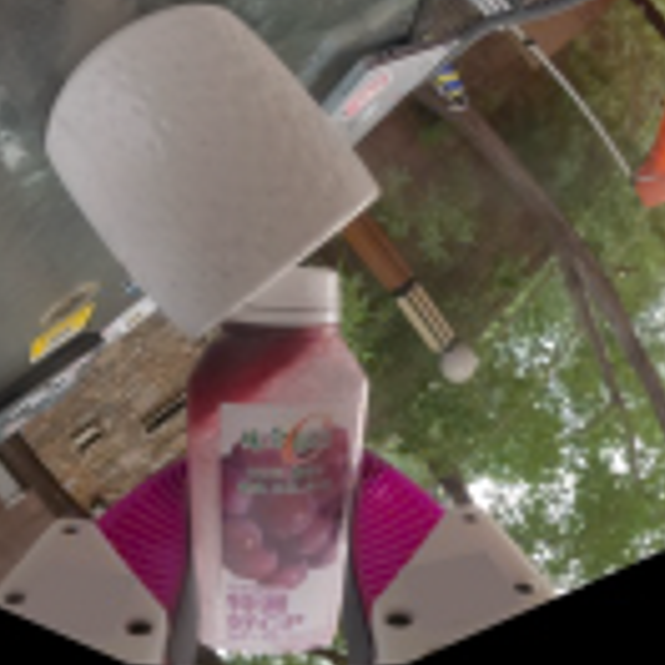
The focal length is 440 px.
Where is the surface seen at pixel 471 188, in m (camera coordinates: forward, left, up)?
(3.103, -1.079, 1.048)

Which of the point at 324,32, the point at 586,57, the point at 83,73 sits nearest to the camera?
the point at 83,73

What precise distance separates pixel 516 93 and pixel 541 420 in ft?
8.176

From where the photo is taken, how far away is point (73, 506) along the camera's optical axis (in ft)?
9.940

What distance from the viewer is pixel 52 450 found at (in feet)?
9.834

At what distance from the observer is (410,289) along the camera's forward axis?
9.511ft

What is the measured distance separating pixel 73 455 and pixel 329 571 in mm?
3687

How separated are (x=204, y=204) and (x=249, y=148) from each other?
24mm

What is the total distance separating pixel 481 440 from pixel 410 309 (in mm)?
1058

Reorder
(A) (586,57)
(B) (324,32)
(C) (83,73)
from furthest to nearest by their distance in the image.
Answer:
(A) (586,57) → (B) (324,32) → (C) (83,73)

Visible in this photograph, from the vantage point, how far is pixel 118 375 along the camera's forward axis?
313.0cm

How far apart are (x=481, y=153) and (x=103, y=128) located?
3.445 m

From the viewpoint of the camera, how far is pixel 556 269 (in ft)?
10.061

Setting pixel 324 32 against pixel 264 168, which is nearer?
pixel 264 168

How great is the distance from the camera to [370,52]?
34.2 centimetres

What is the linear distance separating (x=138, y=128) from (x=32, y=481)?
393.4 cm

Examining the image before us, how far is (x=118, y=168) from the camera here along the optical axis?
0.433 ft

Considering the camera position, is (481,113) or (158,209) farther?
(481,113)

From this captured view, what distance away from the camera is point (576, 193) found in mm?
2974

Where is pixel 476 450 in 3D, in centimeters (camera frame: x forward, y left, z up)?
(292.9, -102.8, -84.9)

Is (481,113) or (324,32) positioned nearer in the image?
(324,32)

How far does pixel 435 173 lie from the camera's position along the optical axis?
3.073 meters

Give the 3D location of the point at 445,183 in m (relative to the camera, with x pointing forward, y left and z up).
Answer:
(3.085, -0.873, 1.076)
